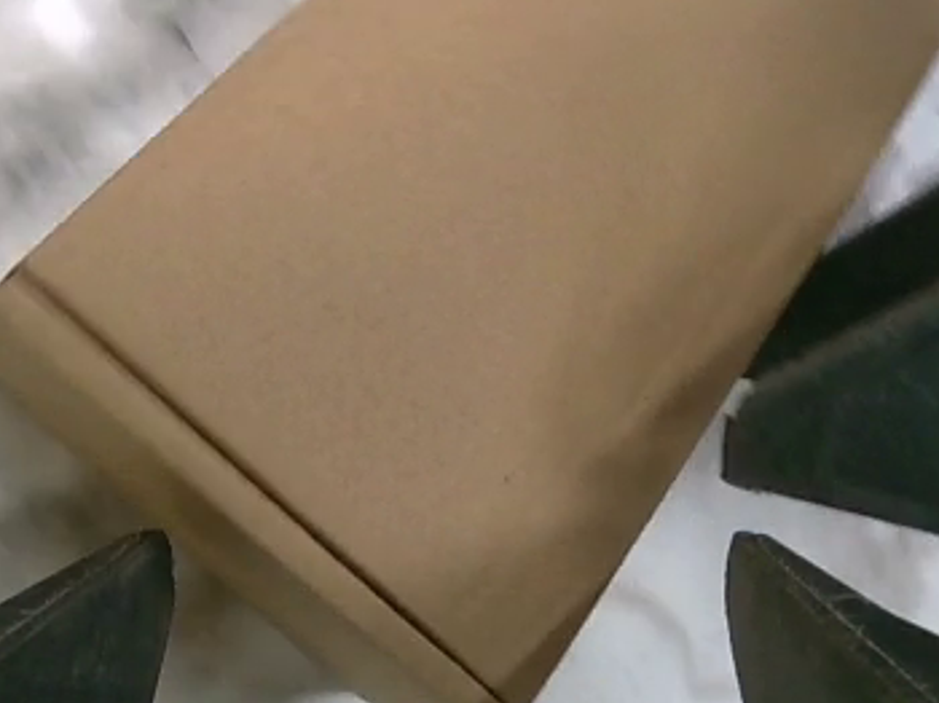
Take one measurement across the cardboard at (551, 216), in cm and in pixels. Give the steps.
Actual span ~ 9.0 cm
Edge pixels: (307, 3), (734, 375)
Span in pixels = sqrt((734 - 307)**2 + (375 - 3)**2) = 566 px
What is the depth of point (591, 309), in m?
0.16
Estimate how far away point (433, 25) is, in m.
0.15
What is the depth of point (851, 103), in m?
0.20
